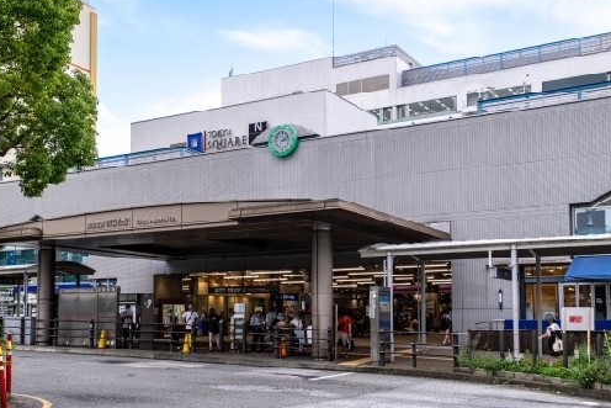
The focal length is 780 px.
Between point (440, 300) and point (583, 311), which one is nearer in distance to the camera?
point (583, 311)

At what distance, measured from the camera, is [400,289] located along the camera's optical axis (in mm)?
34530

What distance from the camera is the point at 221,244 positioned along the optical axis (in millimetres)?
32918

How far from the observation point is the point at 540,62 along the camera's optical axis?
185ft

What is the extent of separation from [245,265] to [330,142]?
23.9ft

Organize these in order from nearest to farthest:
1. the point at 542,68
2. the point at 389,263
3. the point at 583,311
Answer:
the point at 583,311 < the point at 389,263 < the point at 542,68

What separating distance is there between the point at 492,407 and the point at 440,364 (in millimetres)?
9127

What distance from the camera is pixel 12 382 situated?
54.7 feet

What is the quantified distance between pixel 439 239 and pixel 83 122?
53.0 ft

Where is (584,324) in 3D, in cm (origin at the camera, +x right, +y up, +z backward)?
(664, -288, -1855)

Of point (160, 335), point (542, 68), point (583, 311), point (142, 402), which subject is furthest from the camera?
point (542, 68)

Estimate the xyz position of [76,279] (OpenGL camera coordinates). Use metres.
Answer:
(-11.56, -3.80, -39.06)

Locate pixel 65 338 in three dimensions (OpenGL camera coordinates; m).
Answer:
(-9.37, -5.25, -30.14)

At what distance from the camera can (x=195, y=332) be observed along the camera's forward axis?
28.7 meters

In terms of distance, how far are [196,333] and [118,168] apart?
13.7 metres

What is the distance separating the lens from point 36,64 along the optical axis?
48.7ft

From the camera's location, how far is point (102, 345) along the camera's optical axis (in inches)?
1141

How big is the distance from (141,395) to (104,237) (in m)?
14.5

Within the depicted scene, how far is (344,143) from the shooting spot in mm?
32967

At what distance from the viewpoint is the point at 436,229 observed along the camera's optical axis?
29.0 meters

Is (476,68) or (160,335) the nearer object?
(160,335)

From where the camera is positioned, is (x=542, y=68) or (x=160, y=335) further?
(x=542, y=68)

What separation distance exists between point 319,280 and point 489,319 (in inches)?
321
